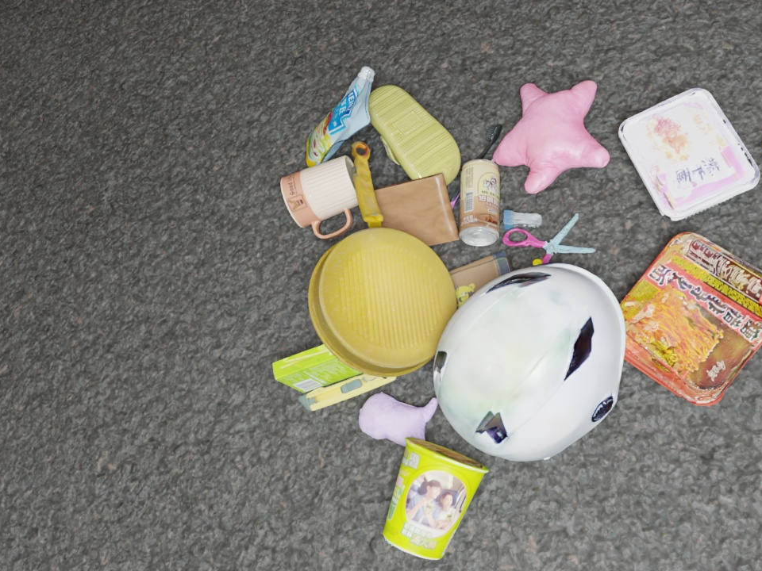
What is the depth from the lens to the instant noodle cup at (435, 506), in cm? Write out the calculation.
Edge pixels: (448, 448), (404, 552)
Actual span across the view ≈ 13.9 cm
Span in the image = √((448 - 404)² + (552 - 448)²) = 113 px
Focal length ≈ 730 px
Depth = focal length × actual span / span in the image = 730 × 13.9 / 113 = 89.8 cm
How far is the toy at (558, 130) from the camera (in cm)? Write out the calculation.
Edge pixels: (491, 158), (610, 157)
Actual span across the view ≈ 17.3 cm
Span in the image = √((610 - 491)² + (158 - 157)²) = 119 px
Depth = focal length × actual span / span in the image = 730 × 17.3 / 119 = 106.1 cm
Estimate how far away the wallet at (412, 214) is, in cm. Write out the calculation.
Edge pixels: (382, 225), (451, 208)
Actual span across the view ≈ 10.5 cm
Span in the image = √((451 - 382)² + (225 - 208)²) = 71 px
Depth = focal length × actual span / span in the image = 730 × 10.5 / 71 = 108.0 cm
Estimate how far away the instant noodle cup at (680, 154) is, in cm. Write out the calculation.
Edge pixels: (661, 102), (717, 205)
Actual span across the view ≈ 16.0 cm
Span in the image = √((717 - 661)² + (205 - 102)²) = 117 px
Depth = focal length × actual span / span in the image = 730 × 16.0 / 117 = 99.8 cm
